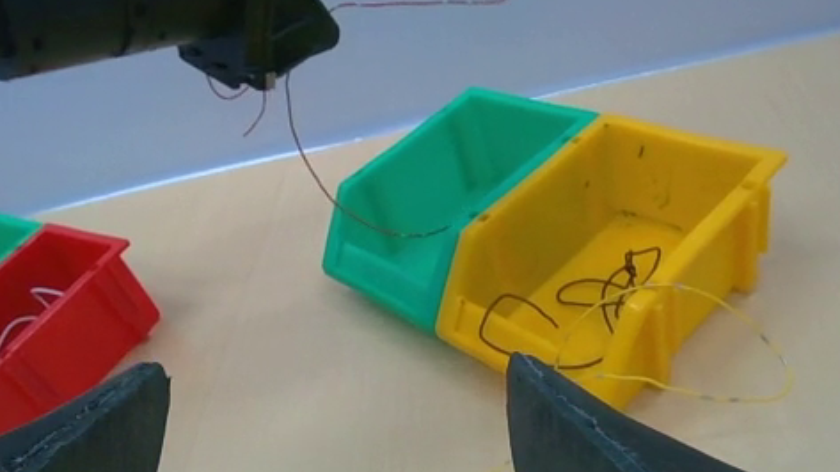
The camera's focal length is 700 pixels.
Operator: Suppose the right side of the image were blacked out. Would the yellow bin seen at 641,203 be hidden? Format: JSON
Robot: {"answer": "yes"}
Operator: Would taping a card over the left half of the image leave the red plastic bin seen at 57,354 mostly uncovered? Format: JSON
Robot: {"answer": "no"}
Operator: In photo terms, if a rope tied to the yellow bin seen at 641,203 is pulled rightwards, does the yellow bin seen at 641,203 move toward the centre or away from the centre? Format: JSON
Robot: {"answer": "away from the centre"}
